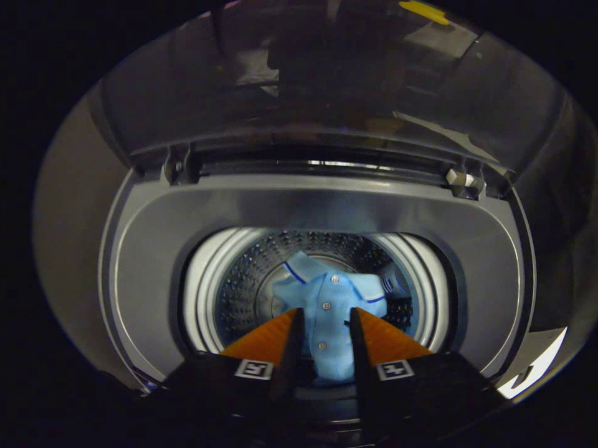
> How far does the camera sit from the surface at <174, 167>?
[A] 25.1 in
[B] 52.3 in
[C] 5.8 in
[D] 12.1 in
C
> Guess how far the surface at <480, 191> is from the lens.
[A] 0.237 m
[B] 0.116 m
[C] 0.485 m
B
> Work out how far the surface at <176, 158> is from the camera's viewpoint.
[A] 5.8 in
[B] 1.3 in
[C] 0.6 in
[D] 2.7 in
A
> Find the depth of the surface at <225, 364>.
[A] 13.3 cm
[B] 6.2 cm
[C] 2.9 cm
B
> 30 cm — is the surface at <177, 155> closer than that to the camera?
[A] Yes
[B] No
A
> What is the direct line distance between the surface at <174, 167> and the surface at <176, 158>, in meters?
0.009 m
